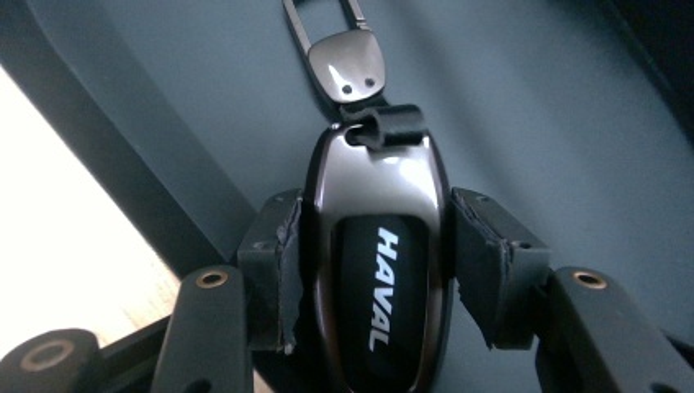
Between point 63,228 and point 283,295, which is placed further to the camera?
point 63,228

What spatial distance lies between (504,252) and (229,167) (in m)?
0.08

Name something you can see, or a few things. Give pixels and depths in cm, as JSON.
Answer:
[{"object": "metal clip", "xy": [344, 63], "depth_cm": 10.7}, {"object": "dark oval tray", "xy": [522, 99], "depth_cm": 11.7}, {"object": "glossy dark car key fob", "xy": [377, 252], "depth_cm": 8.5}]

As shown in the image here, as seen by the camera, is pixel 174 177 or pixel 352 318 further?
pixel 174 177

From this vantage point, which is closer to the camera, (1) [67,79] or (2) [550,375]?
(2) [550,375]

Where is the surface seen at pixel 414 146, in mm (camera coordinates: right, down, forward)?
(16, -12, 84)

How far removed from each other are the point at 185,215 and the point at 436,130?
82mm

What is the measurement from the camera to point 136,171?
0.10 m

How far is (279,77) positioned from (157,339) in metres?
0.08

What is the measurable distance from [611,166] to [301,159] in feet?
0.34

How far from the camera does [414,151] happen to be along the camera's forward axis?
84mm

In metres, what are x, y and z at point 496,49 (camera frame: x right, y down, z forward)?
(0.049, -0.048, 0.116)

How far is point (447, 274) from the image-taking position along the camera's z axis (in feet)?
0.28

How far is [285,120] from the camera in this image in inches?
4.37

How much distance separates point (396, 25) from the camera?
0.371ft

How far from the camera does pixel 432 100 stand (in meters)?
0.11

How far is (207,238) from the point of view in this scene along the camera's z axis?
10.6cm

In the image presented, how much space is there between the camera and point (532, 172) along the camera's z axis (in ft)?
0.39
